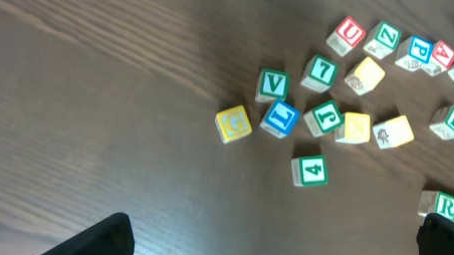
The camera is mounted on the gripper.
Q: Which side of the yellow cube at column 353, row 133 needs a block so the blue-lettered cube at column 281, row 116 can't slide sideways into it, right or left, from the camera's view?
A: Left.
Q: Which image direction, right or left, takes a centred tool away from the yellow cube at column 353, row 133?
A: Left.
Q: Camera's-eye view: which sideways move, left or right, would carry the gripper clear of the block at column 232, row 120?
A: Right.
